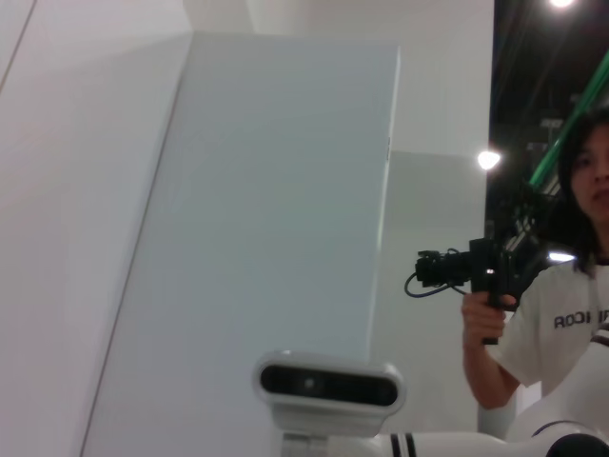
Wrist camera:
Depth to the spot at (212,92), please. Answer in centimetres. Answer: 101.4
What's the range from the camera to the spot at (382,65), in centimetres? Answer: 101.1
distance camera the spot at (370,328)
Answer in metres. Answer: 0.846
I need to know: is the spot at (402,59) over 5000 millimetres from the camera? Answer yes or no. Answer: No
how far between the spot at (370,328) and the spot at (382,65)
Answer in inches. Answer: 18.3
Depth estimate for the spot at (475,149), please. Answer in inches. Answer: 80.2
